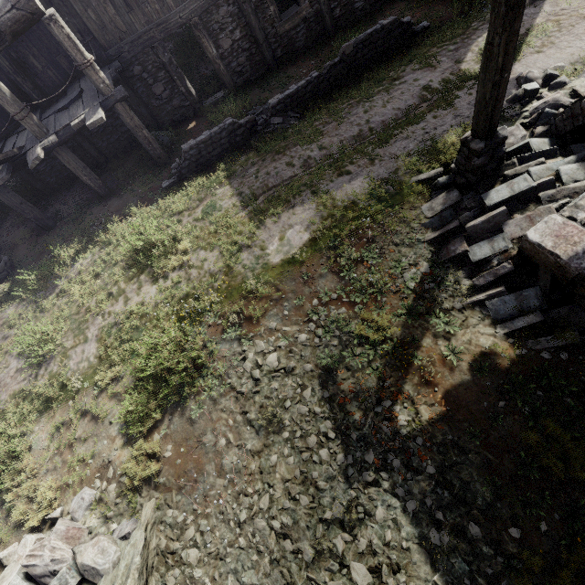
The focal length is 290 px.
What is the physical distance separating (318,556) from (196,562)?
6.29 feet

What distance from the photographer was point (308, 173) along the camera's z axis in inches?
305

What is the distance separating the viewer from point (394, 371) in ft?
16.2

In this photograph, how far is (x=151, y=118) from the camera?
35.8 ft

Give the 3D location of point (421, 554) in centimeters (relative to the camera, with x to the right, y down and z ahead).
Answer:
(169, 343, 383)

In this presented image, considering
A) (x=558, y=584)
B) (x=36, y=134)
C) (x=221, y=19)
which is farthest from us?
(x=221, y=19)

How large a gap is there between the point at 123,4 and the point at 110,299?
8774 millimetres

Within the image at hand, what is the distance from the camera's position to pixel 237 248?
23.6ft

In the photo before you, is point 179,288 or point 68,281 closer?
point 179,288

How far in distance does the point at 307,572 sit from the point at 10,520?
18.3 ft

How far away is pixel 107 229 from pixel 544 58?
12.4 metres

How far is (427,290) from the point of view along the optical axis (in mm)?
5422

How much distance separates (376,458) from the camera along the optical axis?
443cm

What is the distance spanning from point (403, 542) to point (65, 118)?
41.4 ft

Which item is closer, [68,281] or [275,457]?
[275,457]

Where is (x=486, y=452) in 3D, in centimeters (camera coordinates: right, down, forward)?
(273, 225, 412)

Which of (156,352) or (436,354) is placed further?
(156,352)

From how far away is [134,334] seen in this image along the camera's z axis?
687cm

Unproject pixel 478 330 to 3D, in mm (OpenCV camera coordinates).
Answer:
(3085, 629, 4852)

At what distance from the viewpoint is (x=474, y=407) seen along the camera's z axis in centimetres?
439

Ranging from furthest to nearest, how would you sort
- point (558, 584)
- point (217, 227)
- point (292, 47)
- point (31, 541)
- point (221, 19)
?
point (292, 47)
point (221, 19)
point (217, 227)
point (31, 541)
point (558, 584)

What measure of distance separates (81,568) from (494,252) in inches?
329

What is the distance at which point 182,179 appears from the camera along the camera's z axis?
946 cm
